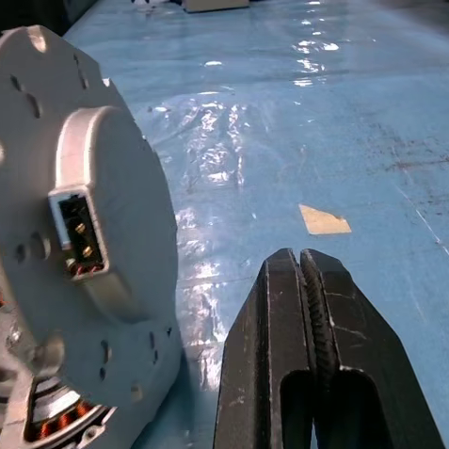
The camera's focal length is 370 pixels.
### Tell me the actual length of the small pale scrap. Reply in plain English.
Measured along its longest side, the small pale scrap is about 2.9 cm.

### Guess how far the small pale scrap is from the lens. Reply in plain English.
The distance between the camera and the small pale scrap comes out to 22.1 cm.

